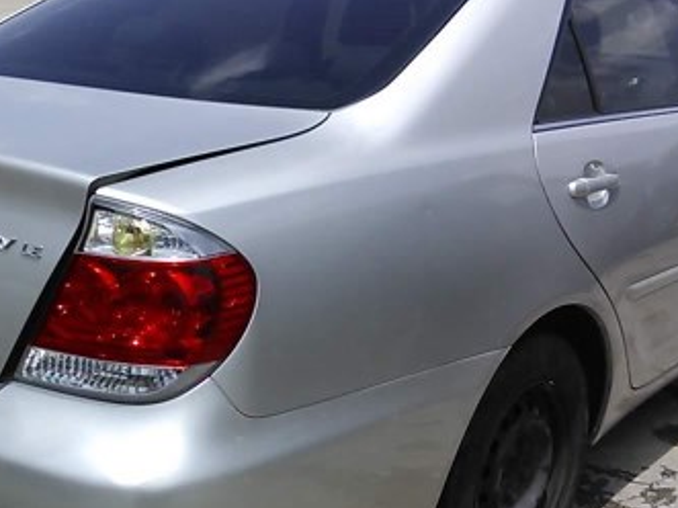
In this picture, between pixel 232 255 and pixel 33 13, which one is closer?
pixel 232 255

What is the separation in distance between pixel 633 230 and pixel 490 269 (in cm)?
69

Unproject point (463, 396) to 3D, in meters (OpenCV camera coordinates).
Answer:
(0.27, 0.31, 2.41)

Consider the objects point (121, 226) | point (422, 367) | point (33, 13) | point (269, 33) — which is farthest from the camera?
point (33, 13)

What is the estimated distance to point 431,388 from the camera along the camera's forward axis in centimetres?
232

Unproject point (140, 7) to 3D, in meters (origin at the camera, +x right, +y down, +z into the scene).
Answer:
(-0.55, -0.68, 3.04)

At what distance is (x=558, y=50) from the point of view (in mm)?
2855

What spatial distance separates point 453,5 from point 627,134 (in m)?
0.65

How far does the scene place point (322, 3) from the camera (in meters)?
2.81

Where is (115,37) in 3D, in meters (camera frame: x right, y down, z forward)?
(-0.59, -0.57, 2.88)

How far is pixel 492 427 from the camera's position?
2564mm

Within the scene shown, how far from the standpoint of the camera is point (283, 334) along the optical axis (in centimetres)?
200

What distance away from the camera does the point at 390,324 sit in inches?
86.5

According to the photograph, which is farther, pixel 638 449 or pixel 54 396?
pixel 638 449

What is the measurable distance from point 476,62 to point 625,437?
6.11 ft

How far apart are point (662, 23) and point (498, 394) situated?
153cm

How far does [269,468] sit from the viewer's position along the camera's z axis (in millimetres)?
1991

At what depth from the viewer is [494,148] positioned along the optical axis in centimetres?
252

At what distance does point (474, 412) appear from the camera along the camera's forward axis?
2.48m

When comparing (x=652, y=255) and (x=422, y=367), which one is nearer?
(x=422, y=367)

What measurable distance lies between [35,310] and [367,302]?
2.06 ft

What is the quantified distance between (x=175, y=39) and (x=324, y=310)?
1.05 m

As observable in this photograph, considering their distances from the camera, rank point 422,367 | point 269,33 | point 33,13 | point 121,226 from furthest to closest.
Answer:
point 33,13 → point 269,33 → point 422,367 → point 121,226
